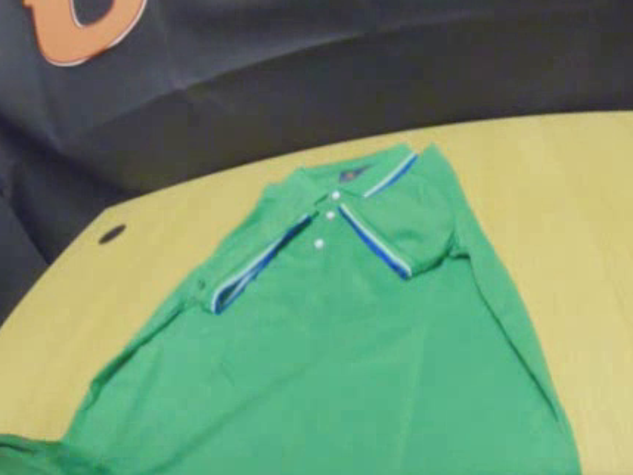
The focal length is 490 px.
- nearer item, the spot at [251, 304] vs the spot at [121, 103]: The spot at [251, 304]
- depth reading for the spot at [431, 351]: 0.292 m
- depth of the spot at [320, 18]: 0.617 m
- estimated 3D distance, the spot at [251, 304] to the spot at [431, 351]: 0.177 m
